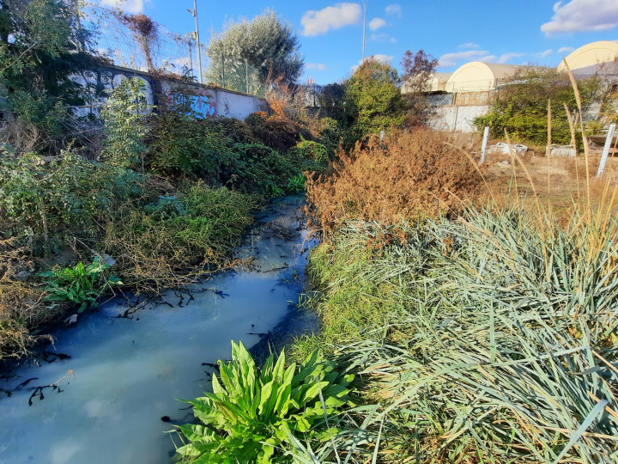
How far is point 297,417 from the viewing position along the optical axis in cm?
169

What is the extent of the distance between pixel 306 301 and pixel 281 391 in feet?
6.38

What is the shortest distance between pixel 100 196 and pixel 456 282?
13.6ft

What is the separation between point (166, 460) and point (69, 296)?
85.9 inches

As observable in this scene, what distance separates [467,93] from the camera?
1540 centimetres

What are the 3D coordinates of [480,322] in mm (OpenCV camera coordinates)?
(961, 522, 1992)

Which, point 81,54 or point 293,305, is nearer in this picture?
point 293,305

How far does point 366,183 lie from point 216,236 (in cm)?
254

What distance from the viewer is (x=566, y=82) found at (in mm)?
12251

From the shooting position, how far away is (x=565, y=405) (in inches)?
54.8

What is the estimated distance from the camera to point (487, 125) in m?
13.5

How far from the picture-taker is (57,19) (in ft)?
14.8

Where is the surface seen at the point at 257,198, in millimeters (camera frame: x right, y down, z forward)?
(-1299, -802, 7673)

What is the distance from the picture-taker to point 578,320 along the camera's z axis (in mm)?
1760

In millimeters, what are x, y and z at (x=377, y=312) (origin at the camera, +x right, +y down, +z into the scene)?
(531, 659, 2726)

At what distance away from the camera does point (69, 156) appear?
11.5 feet

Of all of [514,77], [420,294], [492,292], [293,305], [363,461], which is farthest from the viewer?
[514,77]

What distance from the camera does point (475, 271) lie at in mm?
2380

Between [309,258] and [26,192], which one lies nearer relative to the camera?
[26,192]

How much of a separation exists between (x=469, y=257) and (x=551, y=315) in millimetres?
918

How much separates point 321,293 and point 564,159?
956 cm

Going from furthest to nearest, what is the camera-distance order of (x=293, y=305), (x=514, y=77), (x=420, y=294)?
(x=514, y=77) → (x=293, y=305) → (x=420, y=294)

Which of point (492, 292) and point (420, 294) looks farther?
point (420, 294)
